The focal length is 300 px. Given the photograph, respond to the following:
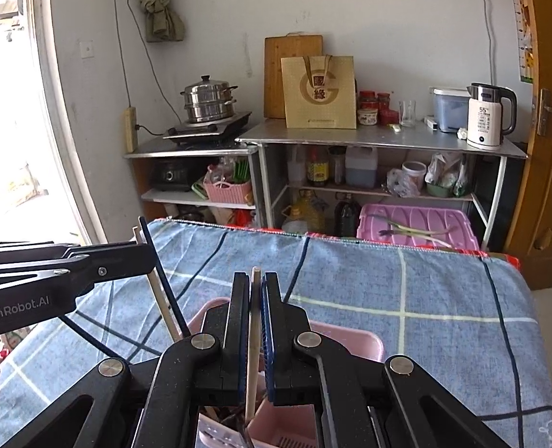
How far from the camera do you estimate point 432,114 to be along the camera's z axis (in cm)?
126.6

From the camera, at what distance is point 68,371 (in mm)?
304

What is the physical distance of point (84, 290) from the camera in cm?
11.9

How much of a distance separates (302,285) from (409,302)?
0.164 metres

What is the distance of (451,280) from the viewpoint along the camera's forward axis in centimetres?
41.0

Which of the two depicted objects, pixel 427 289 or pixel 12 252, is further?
pixel 427 289

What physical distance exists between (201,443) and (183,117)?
5.724 feet

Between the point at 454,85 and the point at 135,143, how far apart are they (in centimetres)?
166.8

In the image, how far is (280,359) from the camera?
0.250ft

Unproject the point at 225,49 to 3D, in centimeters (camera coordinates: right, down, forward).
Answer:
(-26.3, -96.7, 142.5)

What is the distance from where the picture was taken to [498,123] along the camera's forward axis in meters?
0.820

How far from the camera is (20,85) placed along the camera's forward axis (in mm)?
2167

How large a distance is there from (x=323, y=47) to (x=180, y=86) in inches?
34.83

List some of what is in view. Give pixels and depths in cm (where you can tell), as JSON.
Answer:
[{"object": "pink utensil holder", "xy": [345, 341]}, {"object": "black chopstick", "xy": [163, 275]}, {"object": "cloth-covered table", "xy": [422, 304], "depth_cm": 38.5}]

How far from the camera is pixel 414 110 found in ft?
4.052

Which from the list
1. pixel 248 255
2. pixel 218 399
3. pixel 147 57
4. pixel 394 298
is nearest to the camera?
pixel 218 399

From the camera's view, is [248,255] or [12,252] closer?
[12,252]

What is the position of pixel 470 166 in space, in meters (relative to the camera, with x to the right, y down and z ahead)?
(0.984, -0.268, 1.240)
